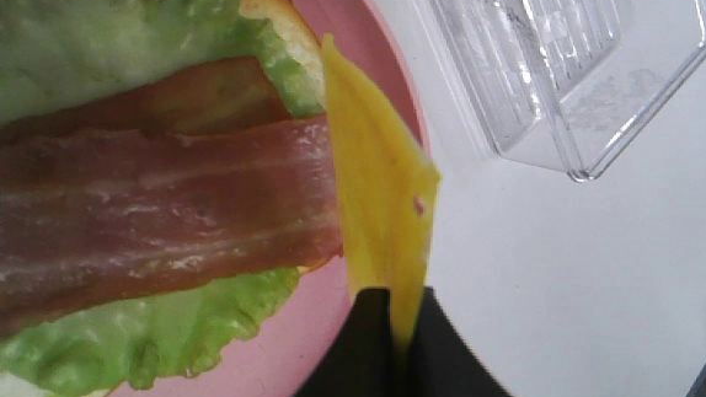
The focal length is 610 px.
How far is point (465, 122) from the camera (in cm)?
28.1
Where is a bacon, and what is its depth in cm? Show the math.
Position in the image: (116, 215)
Opposite edges: (151, 138), (172, 291)
Span in pixels = sqrt((172 - 151)^2 + (291 - 138)^2) = 154 px
True span: about 4.2 cm
Depth = focal length * true span / span in pixels = 610 * 4.2 / 154 = 16.6 cm
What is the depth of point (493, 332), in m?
0.303
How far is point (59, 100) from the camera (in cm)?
15.2
